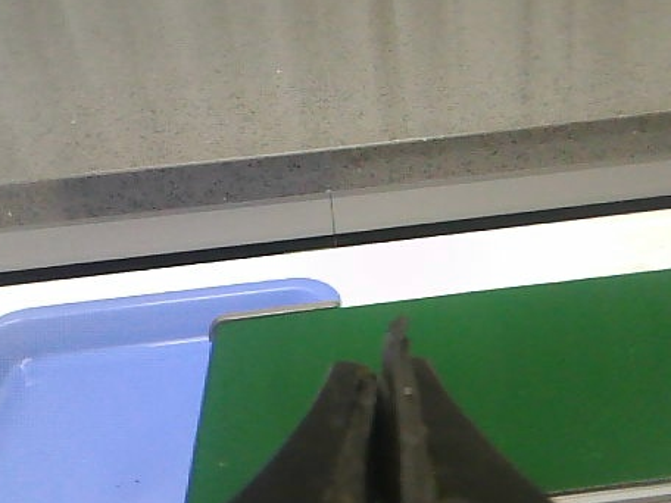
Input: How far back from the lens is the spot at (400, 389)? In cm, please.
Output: The depth is 10.0 cm.
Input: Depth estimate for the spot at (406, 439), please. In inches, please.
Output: Roughly 3.4 in from the viewpoint.
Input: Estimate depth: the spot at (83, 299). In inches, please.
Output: Around 23.1 in.
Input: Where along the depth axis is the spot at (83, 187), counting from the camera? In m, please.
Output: 0.571 m.
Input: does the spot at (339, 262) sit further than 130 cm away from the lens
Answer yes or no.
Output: No
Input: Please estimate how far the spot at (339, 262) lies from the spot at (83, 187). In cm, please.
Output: It comes to 20.6 cm.
